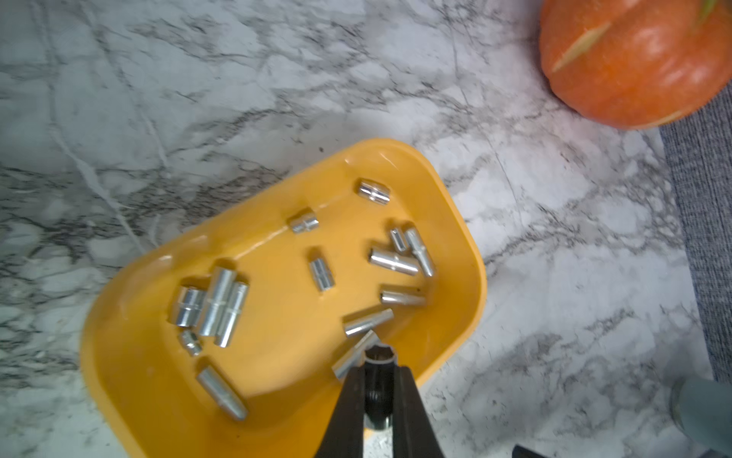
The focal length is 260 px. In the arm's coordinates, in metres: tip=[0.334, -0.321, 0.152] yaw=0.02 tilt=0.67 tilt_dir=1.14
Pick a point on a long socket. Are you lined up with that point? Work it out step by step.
Long socket: at (364, 323)
Where the gripper would land if it went straight down: (372, 377)
Offset right in the picture ~ 0.039 m, after correcting for the viewing angle (in raw pixels, the point is left of the landing spot)
Offset up in the picture ~ -0.009 m, after correcting for the viewing angle (in raw pixels, the point is above the landing spot)
Picture right, in the arm's axes = (cos(yaw), sin(yaw)) = (cos(0.02), sin(0.02)) = (1.000, 0.020)
Picture up, in the arm's axes = (-sin(yaw), cos(yaw)) = (-0.020, 1.000)
Move = offset right * picture right + offset up * picture up = 0.039 * (1.000, 0.020) + (-0.009) * (-0.020, 1.000) = (0.039, -0.008) m
Goal = tip + move = (0.334, -0.321) + (0.039, -0.008) = (0.373, -0.329) m
Length of the move = sqrt(0.039**2 + (-0.008)**2) = 0.040 m
Lined up (within 0.02 m)? 0.040 >= 0.02, so no
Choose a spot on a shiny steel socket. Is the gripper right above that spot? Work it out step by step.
Shiny steel socket: at (209, 379)
Where the gripper would land if it went straight down: (372, 377)
Offset right in the picture ~ -0.082 m
Offset up in the picture ~ -0.038 m
Picture right, in the arm's axes = (cos(yaw), sin(yaw)) = (cos(0.02), sin(0.02)) = (1.000, 0.020)
Picture up, in the arm's axes = (-sin(yaw), cos(yaw)) = (-0.020, 1.000)
Move = offset right * picture right + offset up * picture up = -0.082 * (1.000, 0.020) + (-0.038) * (-0.020, 1.000) = (-0.081, -0.040) m
Goal = tip + move = (0.334, -0.321) + (-0.081, -0.040) = (0.253, -0.361) m
Length of the move = sqrt((-0.081)**2 + (-0.040)**2) = 0.090 m
Lined up (within 0.02 m)? 0.090 >= 0.02, so no
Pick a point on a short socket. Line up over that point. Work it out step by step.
Short socket: at (374, 191)
Where the gripper would land if it went straight down: (372, 377)
Offset right in the picture ~ 0.043 m
Offset up in the picture ~ 0.102 m
Picture right, in the arm's axes = (cos(yaw), sin(yaw)) = (cos(0.02), sin(0.02)) = (1.000, 0.020)
Picture up, in the arm's axes = (-sin(yaw), cos(yaw)) = (-0.020, 1.000)
Move = offset right * picture right + offset up * picture up = 0.043 * (1.000, 0.020) + 0.102 * (-0.020, 1.000) = (0.041, 0.103) m
Goal = tip + move = (0.334, -0.321) + (0.041, 0.103) = (0.375, -0.218) m
Length of the move = sqrt(0.041**2 + 0.103**2) = 0.111 m
Already lined up (within 0.02 m)? 0.111 >= 0.02, so no
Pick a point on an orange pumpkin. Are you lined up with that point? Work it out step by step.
Orange pumpkin: at (636, 59)
Where the gripper would land if it went straight down: (372, 377)
Offset right in the picture ~ 0.282 m
Offset up in the picture ~ 0.224 m
Picture right, in the arm's axes = (cos(yaw), sin(yaw)) = (cos(0.02), sin(0.02)) = (1.000, 0.020)
Picture up, in the arm's axes = (-sin(yaw), cos(yaw)) = (-0.020, 1.000)
Move = offset right * picture right + offset up * picture up = 0.282 * (1.000, 0.020) + 0.224 * (-0.020, 1.000) = (0.278, 0.230) m
Goal = tip + move = (0.334, -0.321) + (0.278, 0.230) = (0.612, -0.091) m
Length of the move = sqrt(0.278**2 + 0.230**2) = 0.361 m
Lined up (within 0.02 m)? 0.361 >= 0.02, so no
